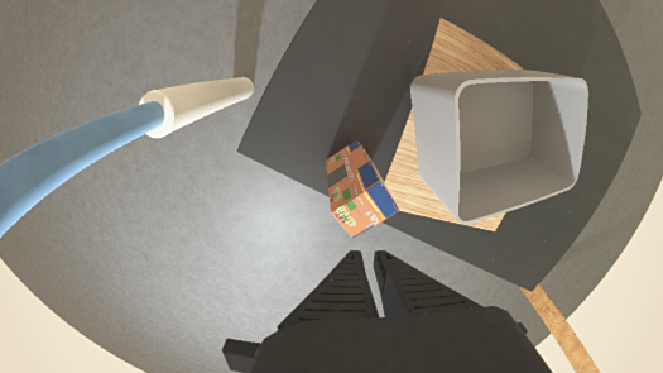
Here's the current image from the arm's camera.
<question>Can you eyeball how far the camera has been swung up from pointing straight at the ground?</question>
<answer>About 26°</answer>
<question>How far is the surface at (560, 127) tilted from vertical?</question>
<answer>About 0°</answer>
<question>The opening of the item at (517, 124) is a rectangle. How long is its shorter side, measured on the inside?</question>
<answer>About 198 mm</answer>
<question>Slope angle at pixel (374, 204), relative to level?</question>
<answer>About 0°</answer>
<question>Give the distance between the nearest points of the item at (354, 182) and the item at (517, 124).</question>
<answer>About 89 mm</answer>
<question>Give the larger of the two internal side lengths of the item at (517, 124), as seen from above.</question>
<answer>About 294 mm</answer>
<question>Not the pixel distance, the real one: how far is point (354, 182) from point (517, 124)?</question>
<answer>About 407 mm</answer>
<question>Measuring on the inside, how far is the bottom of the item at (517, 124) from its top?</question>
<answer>About 150 mm</answer>
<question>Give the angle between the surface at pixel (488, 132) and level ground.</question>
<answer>About 0°</answer>
